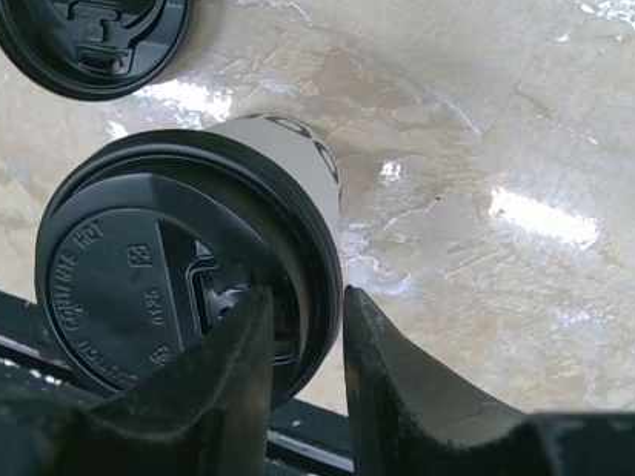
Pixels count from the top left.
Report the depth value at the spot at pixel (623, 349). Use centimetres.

~27.1 centimetres.

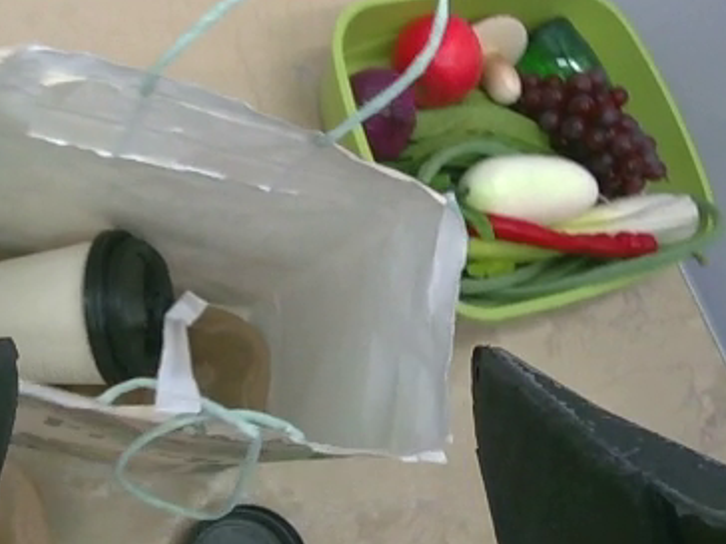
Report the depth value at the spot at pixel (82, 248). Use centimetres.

~40.4 centimetres.

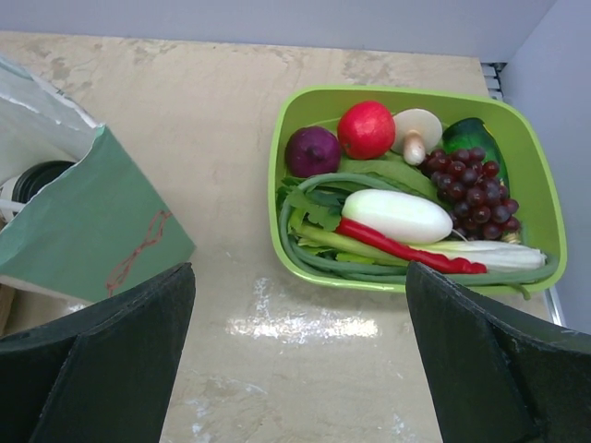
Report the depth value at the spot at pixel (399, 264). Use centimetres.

~44.3 centimetres.

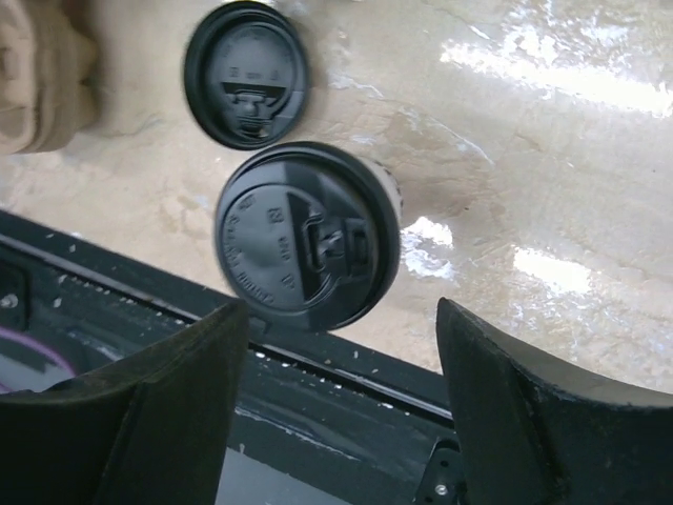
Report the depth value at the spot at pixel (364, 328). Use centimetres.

~32.0 centimetres.

